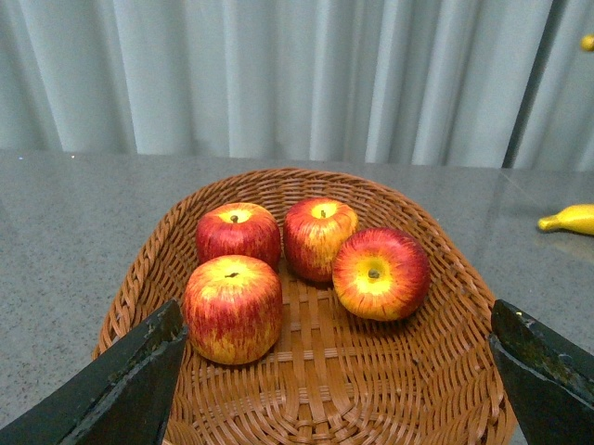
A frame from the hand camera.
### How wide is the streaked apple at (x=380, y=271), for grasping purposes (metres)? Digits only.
0.069

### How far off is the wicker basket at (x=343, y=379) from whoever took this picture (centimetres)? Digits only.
25.0

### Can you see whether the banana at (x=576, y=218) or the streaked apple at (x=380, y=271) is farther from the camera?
banana

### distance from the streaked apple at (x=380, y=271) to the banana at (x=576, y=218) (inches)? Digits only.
13.3

